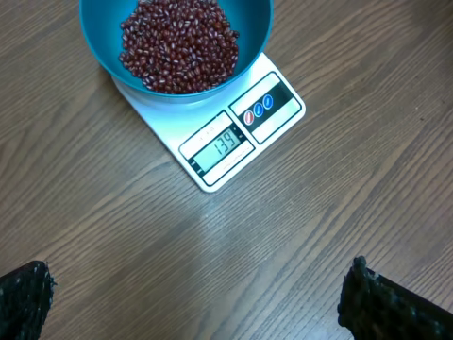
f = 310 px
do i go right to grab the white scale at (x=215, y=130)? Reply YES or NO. YES
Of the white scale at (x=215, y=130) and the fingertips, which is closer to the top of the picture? The white scale at (x=215, y=130) is nearer the top of the picture than the fingertips.
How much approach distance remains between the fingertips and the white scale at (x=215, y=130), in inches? 9.8 in or so.
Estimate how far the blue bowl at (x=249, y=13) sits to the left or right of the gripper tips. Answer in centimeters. Roughly 4.8 cm to the right for the blue bowl at (x=249, y=13).
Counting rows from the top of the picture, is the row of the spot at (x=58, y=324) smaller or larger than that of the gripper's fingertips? The row number is larger for the spot at (x=58, y=324).
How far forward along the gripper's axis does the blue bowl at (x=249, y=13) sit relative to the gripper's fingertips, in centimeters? 27.3 cm forward.
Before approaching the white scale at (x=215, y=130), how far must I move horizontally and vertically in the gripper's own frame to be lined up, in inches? The sideways and vertical offset from the gripper's axis to the white scale at (x=215, y=130) is 0.6 in to the right and 1.4 in down.
